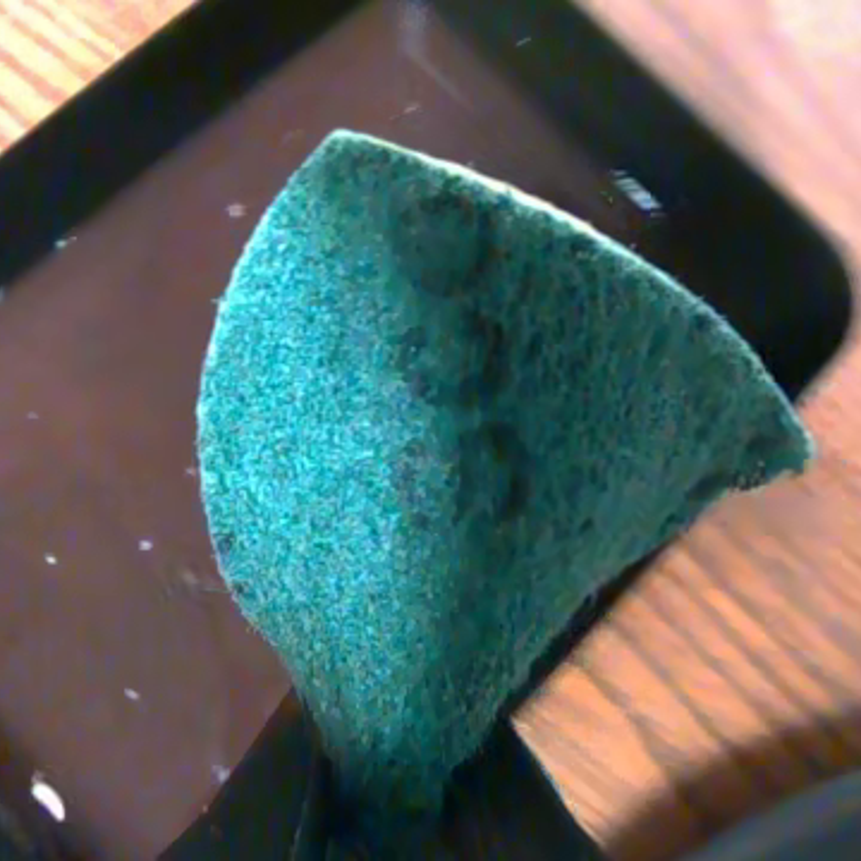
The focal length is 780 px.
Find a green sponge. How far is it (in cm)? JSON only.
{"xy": [486, 407], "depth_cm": 6.7}
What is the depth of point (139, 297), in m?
0.230
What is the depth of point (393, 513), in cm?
6.7
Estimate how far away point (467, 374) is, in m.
0.067
